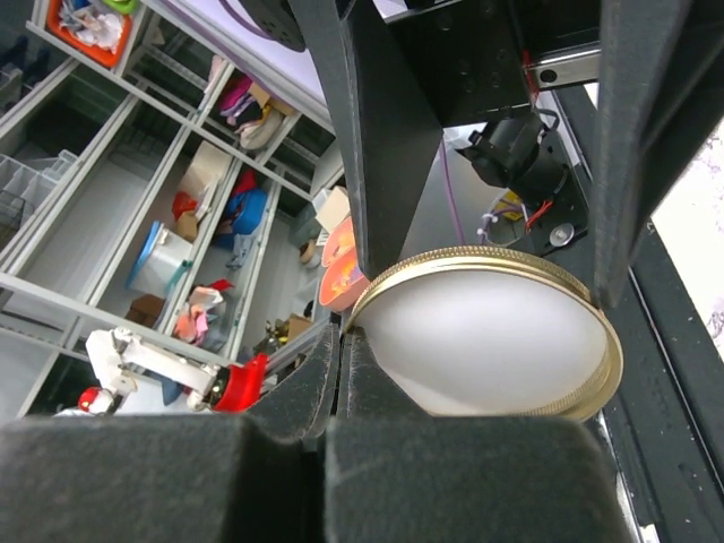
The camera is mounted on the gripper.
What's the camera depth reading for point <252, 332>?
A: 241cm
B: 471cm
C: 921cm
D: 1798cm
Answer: A: 241cm
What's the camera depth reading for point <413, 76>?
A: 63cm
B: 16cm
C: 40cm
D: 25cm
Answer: B: 16cm
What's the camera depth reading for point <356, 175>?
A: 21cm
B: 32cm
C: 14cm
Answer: C: 14cm
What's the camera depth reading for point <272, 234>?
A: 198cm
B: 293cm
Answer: B: 293cm
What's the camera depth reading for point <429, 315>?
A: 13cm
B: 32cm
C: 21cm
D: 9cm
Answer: A: 13cm
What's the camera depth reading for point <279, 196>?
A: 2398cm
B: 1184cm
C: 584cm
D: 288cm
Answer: D: 288cm
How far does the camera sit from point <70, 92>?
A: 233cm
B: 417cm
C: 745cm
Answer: A: 233cm
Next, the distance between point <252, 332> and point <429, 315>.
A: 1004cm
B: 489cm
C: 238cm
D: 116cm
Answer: C: 238cm
